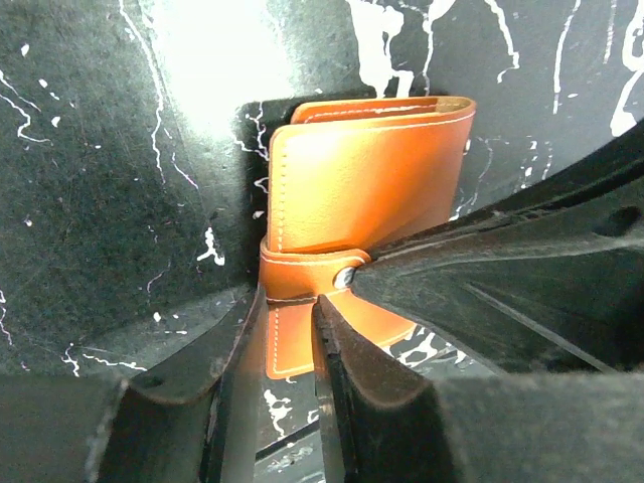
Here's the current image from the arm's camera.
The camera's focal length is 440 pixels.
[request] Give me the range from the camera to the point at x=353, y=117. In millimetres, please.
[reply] 140
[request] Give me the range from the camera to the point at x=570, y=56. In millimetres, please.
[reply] 184
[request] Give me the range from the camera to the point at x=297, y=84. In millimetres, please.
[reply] 131
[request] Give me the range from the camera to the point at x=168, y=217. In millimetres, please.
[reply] 132
